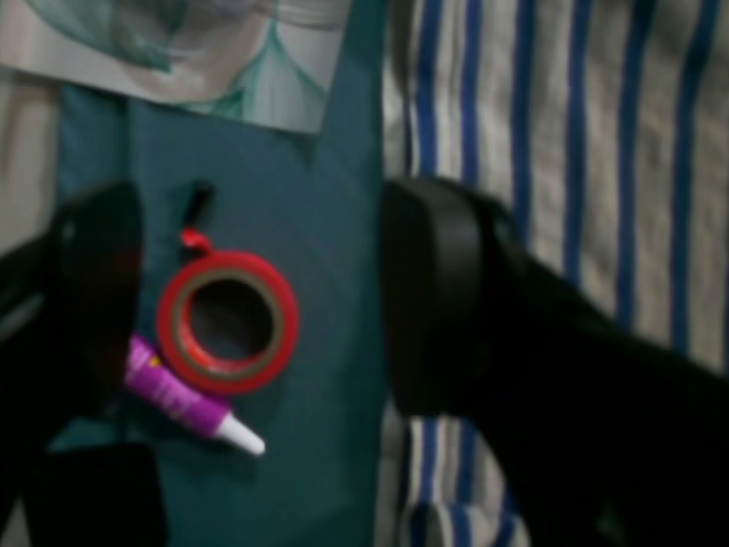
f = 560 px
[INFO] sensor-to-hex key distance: Can't see any hex key.
[INFO] red tape roll position in the image: [227, 321]
[INFO] camera-to-purple tube distance: 18.7 centimeters.
